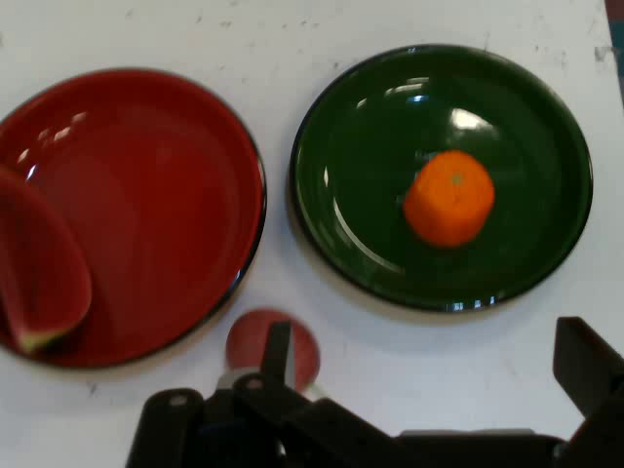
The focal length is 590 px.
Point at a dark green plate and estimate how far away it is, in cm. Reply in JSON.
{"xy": [412, 102], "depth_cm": 50.3}
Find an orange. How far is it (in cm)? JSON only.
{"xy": [449, 200], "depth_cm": 41.9}
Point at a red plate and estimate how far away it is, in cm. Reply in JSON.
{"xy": [148, 165], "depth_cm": 48.8}
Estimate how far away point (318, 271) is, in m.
0.455
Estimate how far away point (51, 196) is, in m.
0.477
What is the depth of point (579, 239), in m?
0.423
